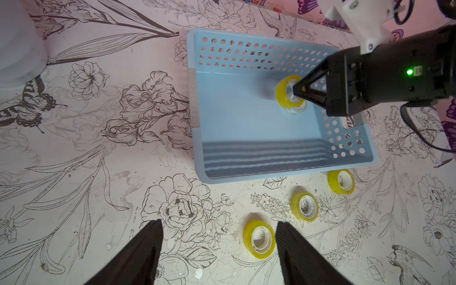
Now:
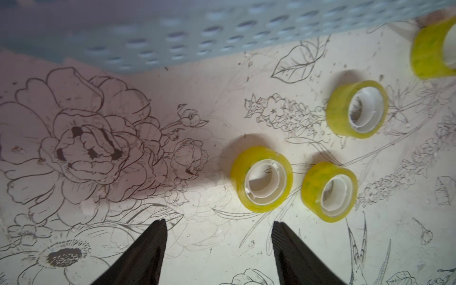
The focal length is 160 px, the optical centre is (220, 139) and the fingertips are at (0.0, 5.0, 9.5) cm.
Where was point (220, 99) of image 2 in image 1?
[240, 193]
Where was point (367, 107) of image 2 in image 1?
[310, 205]
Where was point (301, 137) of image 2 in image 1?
[279, 217]
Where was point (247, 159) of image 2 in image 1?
[252, 225]
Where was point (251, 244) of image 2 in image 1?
out of view
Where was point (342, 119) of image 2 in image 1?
[297, 209]
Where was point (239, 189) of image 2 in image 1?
[248, 242]
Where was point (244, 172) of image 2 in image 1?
[251, 232]
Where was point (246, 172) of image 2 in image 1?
[252, 232]
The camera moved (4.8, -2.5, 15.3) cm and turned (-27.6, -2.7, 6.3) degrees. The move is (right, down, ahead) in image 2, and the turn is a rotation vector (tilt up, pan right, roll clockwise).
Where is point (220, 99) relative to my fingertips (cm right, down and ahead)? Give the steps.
Match in image 1: (240, 193)
Lens distortion: small
Corrected for the turn = (240, 193) rotated by (27.6, 2.7, -6.3) degrees = (248, 111)
Parallax in x = 248 - 220 = 28 px
Pixels from centre = 248 - 220 = 28 px
Depth = (focal length * move right - pixels from centre * move ahead) / parallax = (160 * 4.8 - 28 * 15.3) / 28 = (768 - 428.4) / 28 = 339.6 / 28 = 12.1 cm
Right of the camera ~ 0.0 cm
Down from the camera ~ -2.8 cm
From the fingertips = (right, down, depth) - fingertips = (0.0, -2.8, 12.1) - (0.0, 5.0, 9.5) = (0.0, -7.8, 2.6) cm
Would closing now pinch that exact spot? no
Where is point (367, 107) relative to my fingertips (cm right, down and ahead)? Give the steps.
Match in image 1: (310, 205)
Lens distortion: small
Corrected for the turn = (310, 205) rotated by (27.6, 2.7, -6.3) degrees = (317, 115)
Parallax in x = 317 - 367 = -50 px
Pixels from centre = 317 - 220 = 97 px
Depth = (focal length * move right - pixels from centre * move ahead) / parallax = (160 * 4.8 - 97 * 15.3) / (-50) = (768 - 1484.1) / (-50) = -716.1 / (-50) = 14.3 cm
Right of the camera ~ 13.2 cm
Down from the camera ~ -2.7 cm
From the fingertips = (right, down, depth) - fingertips = (13.2, -2.7, 14.3) - (0.0, 5.0, 9.5) = (13.2, -7.7, 4.8) cm
Would closing now pinch that exact spot? no
